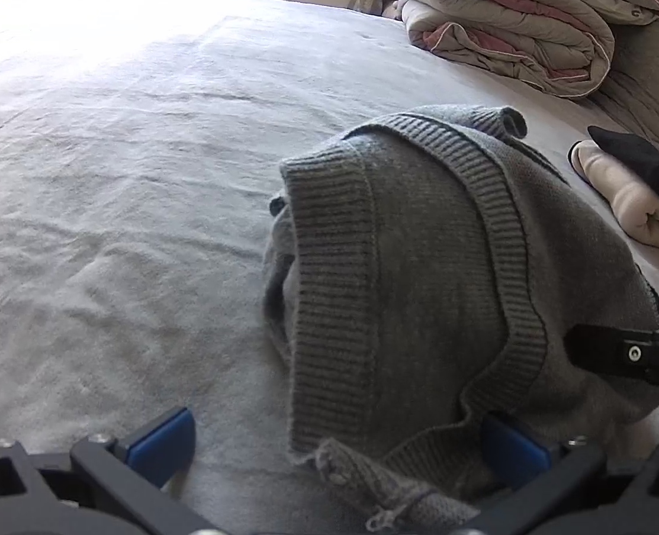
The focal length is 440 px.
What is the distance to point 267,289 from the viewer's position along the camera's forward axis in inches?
7.29

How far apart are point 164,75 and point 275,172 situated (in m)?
0.233

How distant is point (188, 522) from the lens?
0.062m

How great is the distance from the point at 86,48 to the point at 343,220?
0.556m

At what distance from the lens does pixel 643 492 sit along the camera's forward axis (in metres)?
0.061

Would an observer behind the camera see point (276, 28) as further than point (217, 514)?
Yes

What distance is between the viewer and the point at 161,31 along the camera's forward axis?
58.9cm

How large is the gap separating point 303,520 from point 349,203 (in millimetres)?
97

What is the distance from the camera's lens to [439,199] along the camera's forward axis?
13.9 cm

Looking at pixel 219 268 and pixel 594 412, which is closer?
pixel 594 412

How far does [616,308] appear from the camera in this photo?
148 mm

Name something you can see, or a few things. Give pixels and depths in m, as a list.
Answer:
- grey knitted sweater [402, 270]: 0.130 m
- grey bed sheet [76, 188]: 0.228 m

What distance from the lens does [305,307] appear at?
131 millimetres

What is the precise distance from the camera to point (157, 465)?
10.1 centimetres

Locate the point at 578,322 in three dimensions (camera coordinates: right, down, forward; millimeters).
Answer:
(93, 19, 147)

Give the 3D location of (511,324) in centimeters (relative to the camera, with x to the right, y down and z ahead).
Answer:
(5.8, 1.7, 13.3)

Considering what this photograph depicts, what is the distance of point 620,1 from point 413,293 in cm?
115.2

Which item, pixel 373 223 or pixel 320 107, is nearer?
pixel 373 223
